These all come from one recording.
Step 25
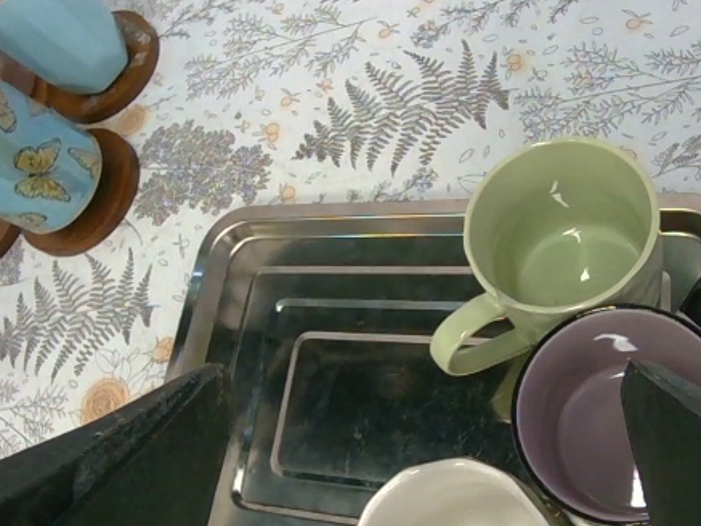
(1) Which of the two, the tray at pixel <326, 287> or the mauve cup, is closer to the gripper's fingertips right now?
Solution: The mauve cup.
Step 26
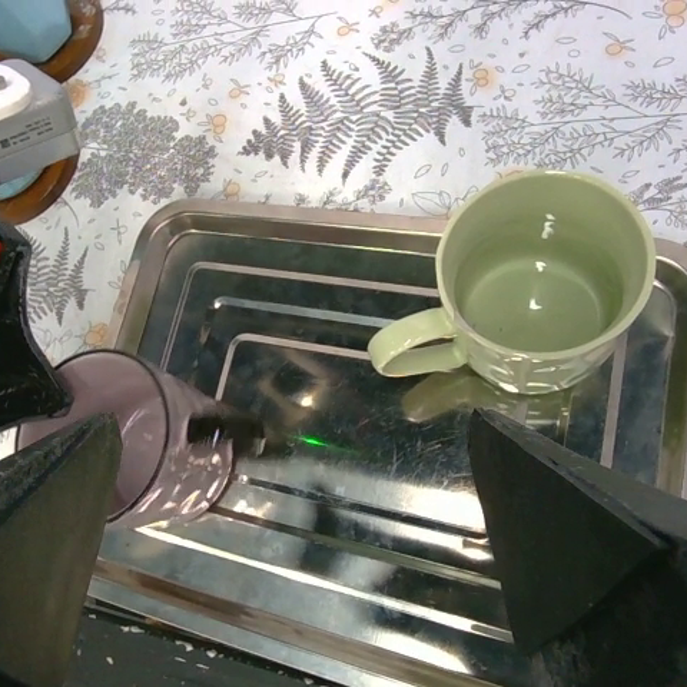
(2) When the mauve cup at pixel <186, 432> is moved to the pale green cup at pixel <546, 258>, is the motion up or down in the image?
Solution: Up.
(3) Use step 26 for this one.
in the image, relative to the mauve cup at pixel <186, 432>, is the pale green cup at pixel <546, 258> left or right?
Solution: Right.
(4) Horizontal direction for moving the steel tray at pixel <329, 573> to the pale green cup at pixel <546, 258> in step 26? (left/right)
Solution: Right.
